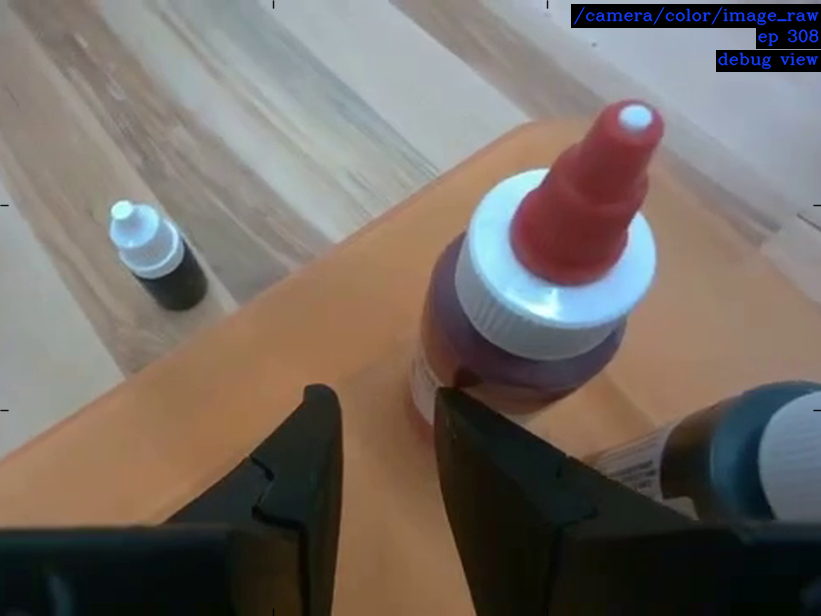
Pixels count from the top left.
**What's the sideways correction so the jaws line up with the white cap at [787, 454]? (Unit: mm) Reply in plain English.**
Relative to the jaws, the side-to-side position of the white cap at [787, 454] is 52 mm right.

